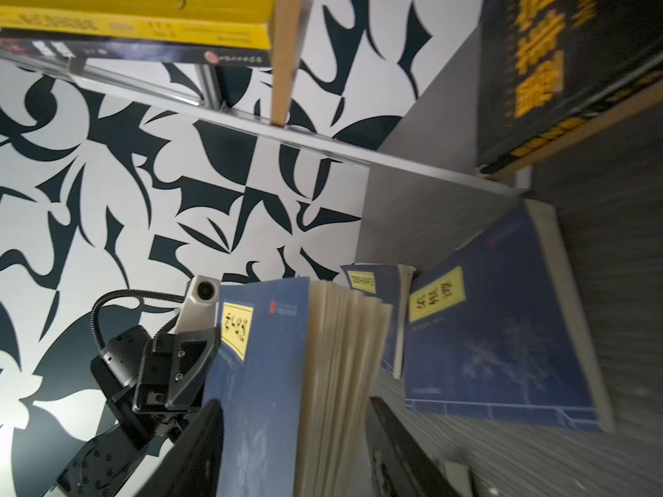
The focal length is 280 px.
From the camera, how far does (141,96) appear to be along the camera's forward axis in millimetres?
189

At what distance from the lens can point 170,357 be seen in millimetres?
263

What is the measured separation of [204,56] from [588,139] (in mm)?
249

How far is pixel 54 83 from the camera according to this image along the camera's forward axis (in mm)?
591

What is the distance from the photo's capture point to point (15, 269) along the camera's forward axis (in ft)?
1.687

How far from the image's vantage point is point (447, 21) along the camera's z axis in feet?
1.356

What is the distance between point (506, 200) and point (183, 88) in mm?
684

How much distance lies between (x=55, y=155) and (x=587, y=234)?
898 millimetres

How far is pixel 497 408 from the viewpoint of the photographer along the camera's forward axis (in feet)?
0.686

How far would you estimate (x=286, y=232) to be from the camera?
680 mm

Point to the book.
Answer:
[267,387]

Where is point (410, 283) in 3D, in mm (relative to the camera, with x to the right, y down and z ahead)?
(92, 41, 352)

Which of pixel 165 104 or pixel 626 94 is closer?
pixel 626 94

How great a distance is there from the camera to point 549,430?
0.184 meters

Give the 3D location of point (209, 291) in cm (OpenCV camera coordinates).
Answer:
(-15.4, 5.1, 33.0)

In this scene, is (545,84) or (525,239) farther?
(525,239)

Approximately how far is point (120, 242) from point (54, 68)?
0.424 m

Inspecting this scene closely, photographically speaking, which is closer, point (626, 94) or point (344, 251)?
point (626, 94)
